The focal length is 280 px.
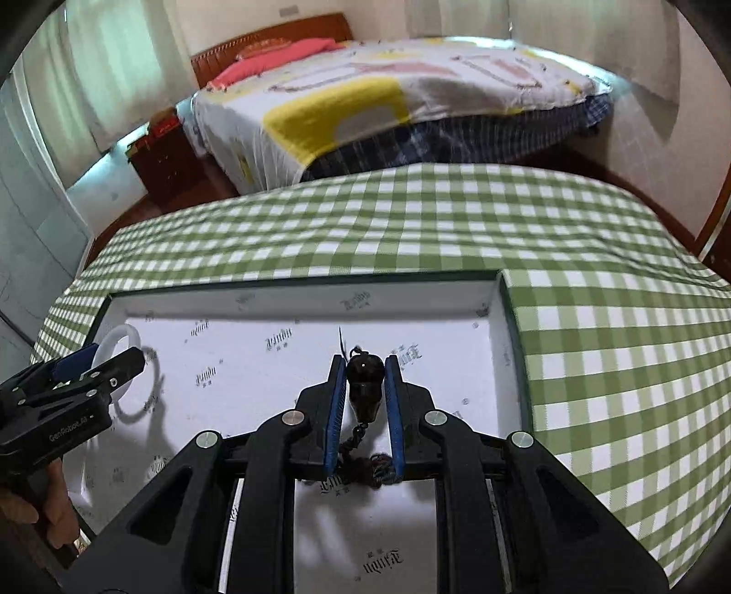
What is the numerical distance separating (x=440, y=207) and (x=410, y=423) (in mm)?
219

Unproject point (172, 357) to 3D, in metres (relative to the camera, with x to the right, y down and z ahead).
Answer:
(-0.146, 0.047, 0.174)

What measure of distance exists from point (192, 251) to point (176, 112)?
1.99 meters

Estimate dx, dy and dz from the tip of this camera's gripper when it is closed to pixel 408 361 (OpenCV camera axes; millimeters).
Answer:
(22, -1, 17)

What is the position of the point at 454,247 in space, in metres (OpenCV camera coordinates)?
(0.062, -0.033, 0.191)

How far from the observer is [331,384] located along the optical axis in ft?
0.32

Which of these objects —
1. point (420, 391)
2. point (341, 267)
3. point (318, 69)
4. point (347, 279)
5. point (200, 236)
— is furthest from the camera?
point (318, 69)

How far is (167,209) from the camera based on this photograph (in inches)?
59.79

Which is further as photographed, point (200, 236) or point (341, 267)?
point (200, 236)

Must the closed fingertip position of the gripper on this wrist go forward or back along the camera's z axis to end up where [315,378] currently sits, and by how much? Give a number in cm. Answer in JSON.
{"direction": "forward", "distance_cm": 2.0}

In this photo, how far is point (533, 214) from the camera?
0.754ft

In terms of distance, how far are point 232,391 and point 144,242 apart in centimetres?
37.8

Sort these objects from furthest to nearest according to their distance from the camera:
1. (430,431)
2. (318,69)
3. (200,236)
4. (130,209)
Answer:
(130,209)
(318,69)
(200,236)
(430,431)

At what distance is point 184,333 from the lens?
184 millimetres

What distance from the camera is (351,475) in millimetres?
114

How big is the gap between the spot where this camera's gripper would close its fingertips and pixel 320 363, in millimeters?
36

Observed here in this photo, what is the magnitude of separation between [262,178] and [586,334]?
1.451 ft

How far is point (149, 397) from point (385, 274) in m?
0.20

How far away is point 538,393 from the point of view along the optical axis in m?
0.12

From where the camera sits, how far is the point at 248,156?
0.43 meters

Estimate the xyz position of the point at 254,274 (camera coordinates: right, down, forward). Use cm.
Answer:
(-8.4, -1.5, 20.0)

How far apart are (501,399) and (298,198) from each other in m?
0.27

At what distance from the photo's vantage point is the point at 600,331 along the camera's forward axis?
0.13 metres

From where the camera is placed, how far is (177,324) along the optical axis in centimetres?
19.2

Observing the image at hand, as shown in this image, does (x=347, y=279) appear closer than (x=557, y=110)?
Yes

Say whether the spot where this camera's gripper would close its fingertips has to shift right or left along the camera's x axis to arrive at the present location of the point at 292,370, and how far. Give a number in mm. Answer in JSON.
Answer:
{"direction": "left", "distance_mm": 43}

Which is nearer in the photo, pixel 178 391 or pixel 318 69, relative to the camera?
pixel 178 391
